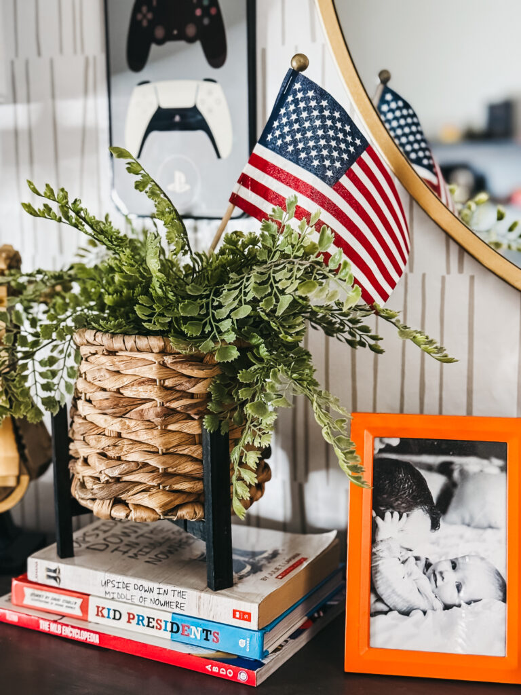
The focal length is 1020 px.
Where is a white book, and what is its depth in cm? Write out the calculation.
Position in the image: (182, 570)
Edges: (27, 565), (330, 573)
Size in pixels = √((330 − 27)² + (573 − 565)²) = 303 px
Actual size ≈ 23.0 cm
Depth = focal length × actual size / size in pixels = 1020 × 23.0 / 303 = 77.4 cm
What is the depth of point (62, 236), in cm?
96.0
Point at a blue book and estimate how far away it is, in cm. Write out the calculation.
Position in the image: (176, 620)
Edges: (15, 603), (298, 626)
Size in pixels = √((298 − 15)² + (626 − 603)²) = 284 px
Actual size ≈ 20.7 cm
Depth = focal length × actual size / size in pixels = 1020 × 20.7 / 284 = 74.3 cm
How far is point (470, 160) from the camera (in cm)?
81.7
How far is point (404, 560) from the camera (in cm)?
71.9
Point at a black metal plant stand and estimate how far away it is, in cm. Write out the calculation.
Position in the image: (198, 529)
Edges: (53, 473), (230, 522)
Size in pixels = √((230 − 53)² + (522 − 473)²) = 184 px
Actual size ≈ 13.0 cm
Depth = focal length × actual size / size in pixels = 1020 × 13.0 / 184 = 72.1 cm
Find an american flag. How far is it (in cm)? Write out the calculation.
Position in the image: (327, 182)
Edges: (273, 108), (399, 279)
Size in pixels = √((399 − 273)² + (279 − 108)²) = 212 px
Actual size ≈ 15.5 cm
Depth = focal length × actual size / size in pixels = 1020 × 15.5 / 212 = 74.6 cm
